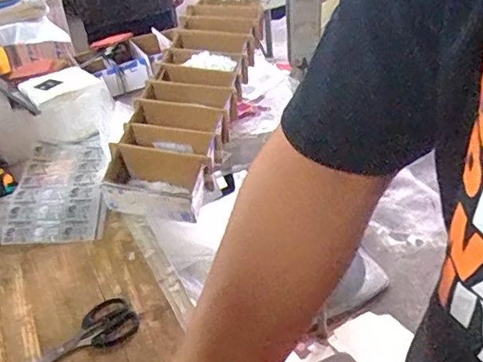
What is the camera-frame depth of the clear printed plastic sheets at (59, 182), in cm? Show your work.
Edges: (51, 143), (51, 243)
Physical size across the line of sight ≈ 18.0 cm
Apparent size = 243 - 143 = 100 px
Focal length ≈ 520 px
Distance from the camera = focal length * physical size / apparent size = 520 * 18.0 / 100 = 93.6 cm
